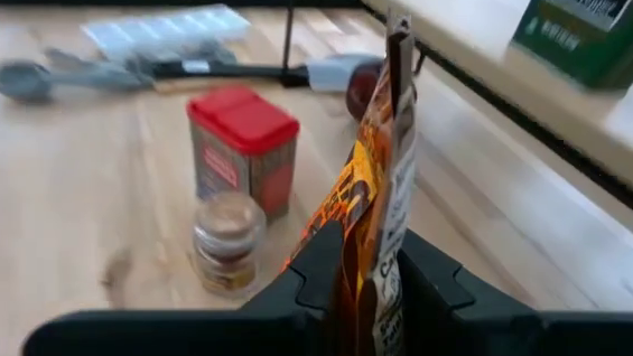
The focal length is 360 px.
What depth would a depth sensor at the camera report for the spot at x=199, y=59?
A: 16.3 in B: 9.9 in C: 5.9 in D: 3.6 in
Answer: A
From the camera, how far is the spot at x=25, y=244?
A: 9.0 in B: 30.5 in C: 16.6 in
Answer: A
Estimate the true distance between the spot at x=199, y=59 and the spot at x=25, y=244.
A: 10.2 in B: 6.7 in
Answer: A
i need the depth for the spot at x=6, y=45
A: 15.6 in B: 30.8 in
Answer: A
